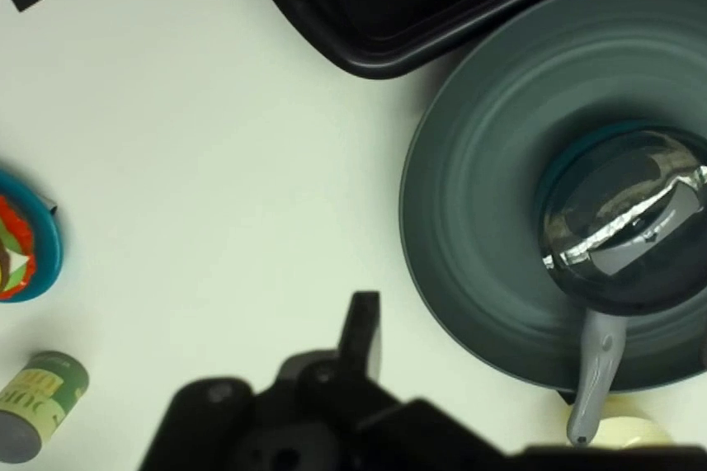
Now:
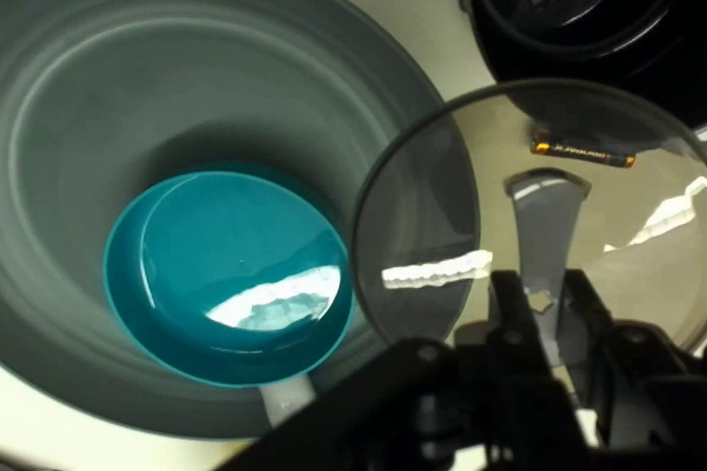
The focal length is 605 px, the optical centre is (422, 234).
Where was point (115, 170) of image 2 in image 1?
[536, 162]
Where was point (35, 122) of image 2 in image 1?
[491, 126]
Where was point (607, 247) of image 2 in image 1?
out of view
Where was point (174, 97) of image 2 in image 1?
[597, 99]
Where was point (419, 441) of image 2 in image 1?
on the gripper
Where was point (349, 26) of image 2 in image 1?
out of view
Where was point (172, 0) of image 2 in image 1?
[623, 22]
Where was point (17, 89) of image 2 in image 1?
[490, 99]
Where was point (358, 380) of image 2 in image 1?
on the gripper
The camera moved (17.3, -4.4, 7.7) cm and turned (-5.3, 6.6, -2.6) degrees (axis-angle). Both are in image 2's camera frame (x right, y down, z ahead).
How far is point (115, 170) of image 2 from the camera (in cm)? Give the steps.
Same point in image 1: (536, 162)
Lens distortion: small
With the camera's turn undone = (536, 162) rotated by (5.3, -6.6, 2.6) degrees = (471, 110)
Shift in x = 471 - 115 = 356 px
Pixels from centre = 471 - 422 = 49 px
Depth = (focal length * move right - pixels from centre * move ahead) / shift = (605 * 17.3 - 49 * 7.7) / 356 = (10466.5 - 377.3) / 356 = 10089.2 / 356 = 28.3 cm
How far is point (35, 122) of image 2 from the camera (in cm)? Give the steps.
Same point in image 1: (491, 126)
Lens distortion: small
With the camera's turn undone = (491, 126) rotated by (5.3, -6.6, 2.6) degrees = (428, 70)
Shift in x = 428 - 35 = 393 px
Pixels from centre = 428 - 422 = 6 px
Depth = (focal length * move right - pixels from centre * move ahead) / shift = (605 * 17.3 - 6 * 7.7) / 393 = (10466.5 - 46.2) / 393 = 10420.3 / 393 = 26.5 cm
